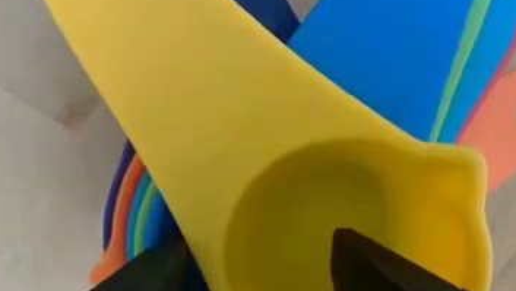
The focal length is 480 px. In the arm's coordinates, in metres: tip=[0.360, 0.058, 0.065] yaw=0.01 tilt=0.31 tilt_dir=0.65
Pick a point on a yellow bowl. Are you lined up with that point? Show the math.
Yellow bowl: pixel (287, 259)
Where the gripper would land: (264, 258)
Gap right in the image ≈ 0.004 m
Gap up in the image ≈ 0.001 m
Image right, in the arm's axes = (cos(yaw), sin(yaw)) = (cos(0.01), sin(0.01)) = (1.000, 0.010)
Image up, in the arm's axes = (-sin(yaw), cos(yaw)) = (-0.010, 1.000)
Move = gap right * image right + gap up * image up = 0.004 * (1.000, 0.010) + 0.001 * (-0.010, 1.000) = (0.004, 0.001) m
Target = tip + move = (0.360, 0.058) + (0.004, 0.001) = (0.364, 0.059) m
Distance to move = sqrt(0.004^2 + 0.001^2) = 0.004 m
Lined up (within 0.02 m)? 0.004 < 0.02, so yes
